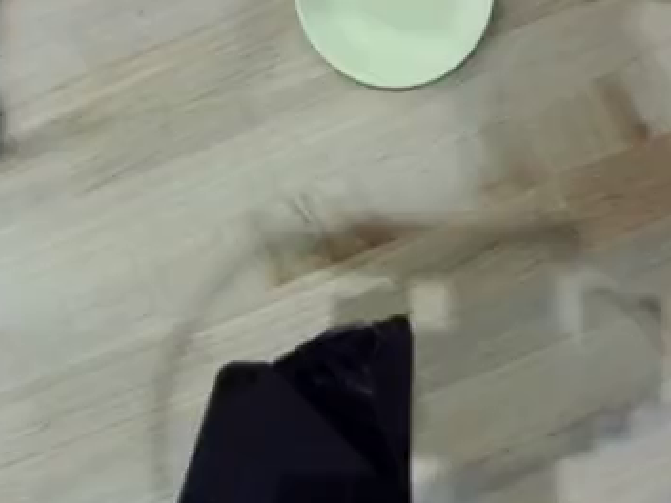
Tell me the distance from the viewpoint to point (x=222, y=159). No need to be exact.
42 cm

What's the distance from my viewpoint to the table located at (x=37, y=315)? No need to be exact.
42 cm

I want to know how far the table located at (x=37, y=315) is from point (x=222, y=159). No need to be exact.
14 cm

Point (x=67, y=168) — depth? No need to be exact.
43 cm

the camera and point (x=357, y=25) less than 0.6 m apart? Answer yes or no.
yes

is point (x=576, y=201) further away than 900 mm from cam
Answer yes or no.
no

